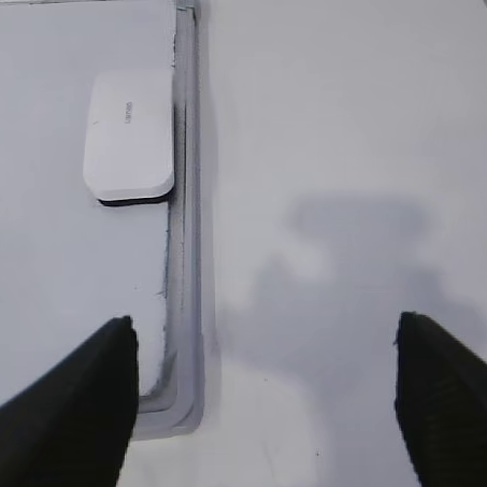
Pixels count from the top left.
**Question:** Can the hand, opened 48 mm, get around the eraser seen at (131, 135)? Reply YES or NO.
**Answer:** NO

**Question:** The blackboard seen at (186, 215) — depth? Tell me briefly.
**Answer:** The blackboard seen at (186, 215) sits 373 mm from the camera.

